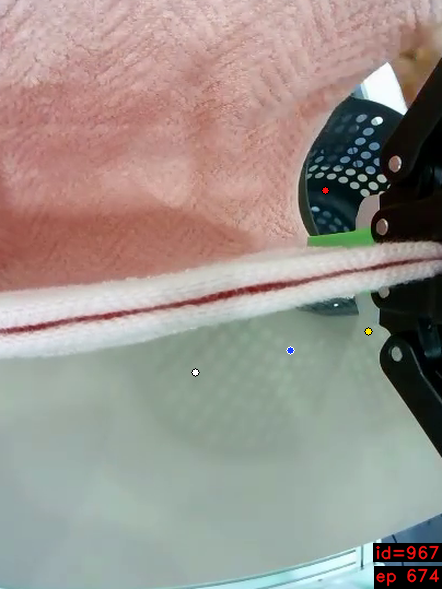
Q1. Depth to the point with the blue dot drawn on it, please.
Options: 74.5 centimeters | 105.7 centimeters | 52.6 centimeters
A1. 52.6 centimeters

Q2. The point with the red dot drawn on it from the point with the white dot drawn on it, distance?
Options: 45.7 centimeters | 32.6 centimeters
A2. 32.6 centimeters

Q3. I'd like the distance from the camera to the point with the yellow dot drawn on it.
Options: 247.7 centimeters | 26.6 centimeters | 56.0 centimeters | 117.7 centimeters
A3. 56.0 centimeters

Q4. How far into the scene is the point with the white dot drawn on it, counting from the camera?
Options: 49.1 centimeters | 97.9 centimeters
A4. 49.1 centimeters

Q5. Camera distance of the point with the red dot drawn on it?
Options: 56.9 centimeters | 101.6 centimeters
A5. 56.9 centimeters

